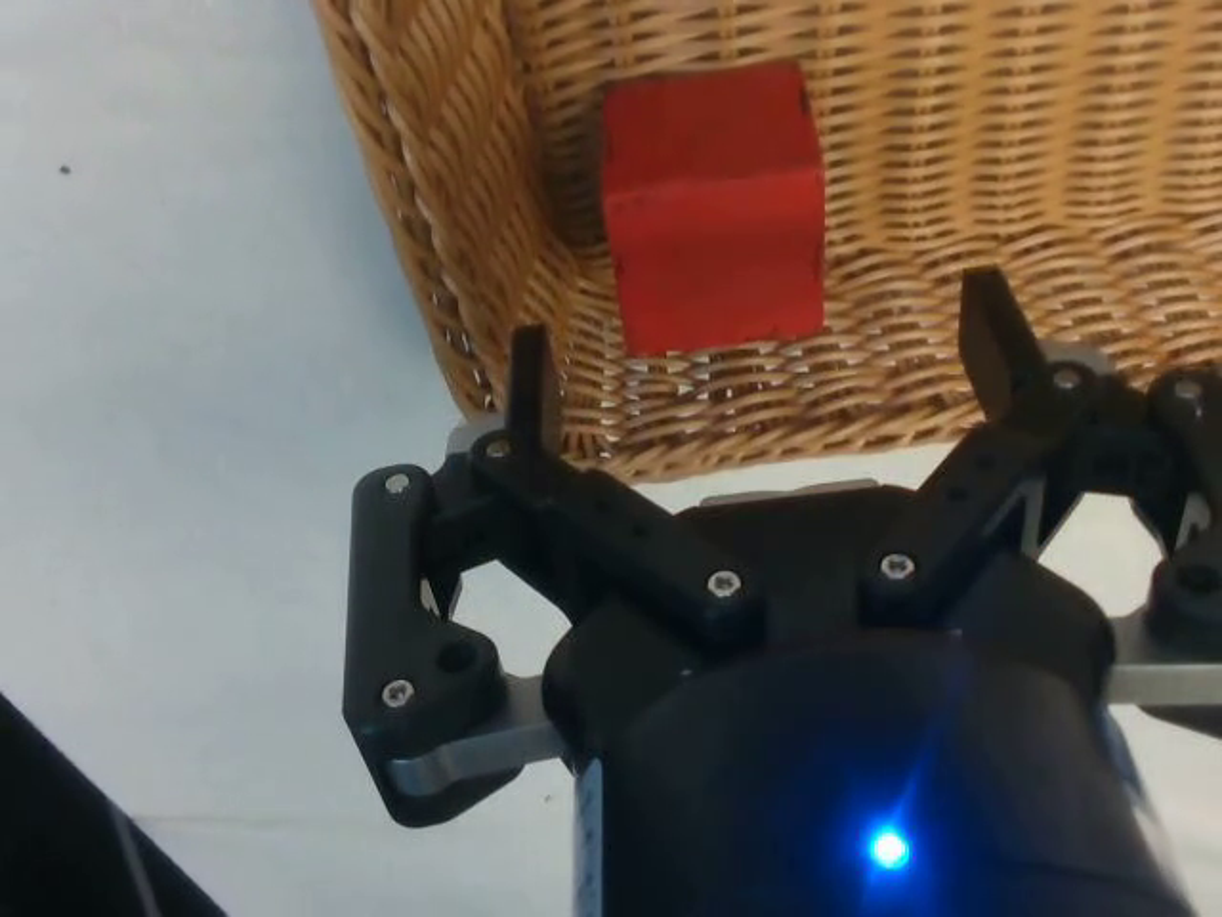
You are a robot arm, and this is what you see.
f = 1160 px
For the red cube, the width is 2.0 inches.
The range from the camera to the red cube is 10.3 inches.
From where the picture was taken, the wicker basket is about 10.3 inches away.
